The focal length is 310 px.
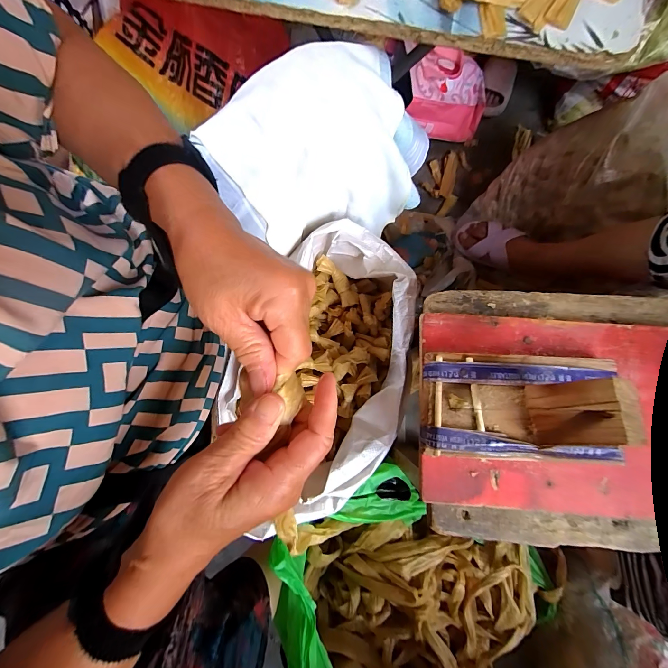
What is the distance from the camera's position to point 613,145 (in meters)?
0.55

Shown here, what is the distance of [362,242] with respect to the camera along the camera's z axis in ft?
1.35

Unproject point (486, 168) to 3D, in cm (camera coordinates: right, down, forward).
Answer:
(41.1, -44.6, 84.5)

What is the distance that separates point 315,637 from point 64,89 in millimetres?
648

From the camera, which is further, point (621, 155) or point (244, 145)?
point (621, 155)

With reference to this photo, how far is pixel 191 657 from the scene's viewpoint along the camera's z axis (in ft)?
0.96

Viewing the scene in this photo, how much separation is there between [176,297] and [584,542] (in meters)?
0.43

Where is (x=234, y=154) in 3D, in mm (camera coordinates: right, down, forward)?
(-104, -189, 329)

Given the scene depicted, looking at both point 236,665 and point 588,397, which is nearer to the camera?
point 588,397

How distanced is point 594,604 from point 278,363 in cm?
69.7

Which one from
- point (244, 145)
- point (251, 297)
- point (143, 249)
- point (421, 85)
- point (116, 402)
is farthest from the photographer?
point (421, 85)

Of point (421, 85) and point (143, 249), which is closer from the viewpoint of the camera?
point (143, 249)

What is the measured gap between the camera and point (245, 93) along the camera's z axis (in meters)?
0.32

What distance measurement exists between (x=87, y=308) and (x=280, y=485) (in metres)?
0.20

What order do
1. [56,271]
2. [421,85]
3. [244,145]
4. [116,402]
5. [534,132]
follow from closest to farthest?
[56,271] < [116,402] < [244,145] < [421,85] < [534,132]

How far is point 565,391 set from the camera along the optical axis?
8.99 inches

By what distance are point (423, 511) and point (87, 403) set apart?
1.720 ft

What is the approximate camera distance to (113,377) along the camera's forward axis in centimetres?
25.0

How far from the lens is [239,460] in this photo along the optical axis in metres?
0.18

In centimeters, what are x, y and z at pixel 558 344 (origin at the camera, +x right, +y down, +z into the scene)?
(21.0, 1.0, 29.3)

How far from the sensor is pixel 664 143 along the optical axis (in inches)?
19.69

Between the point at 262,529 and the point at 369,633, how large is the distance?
0.36 metres

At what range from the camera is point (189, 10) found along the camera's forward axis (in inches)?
20.17
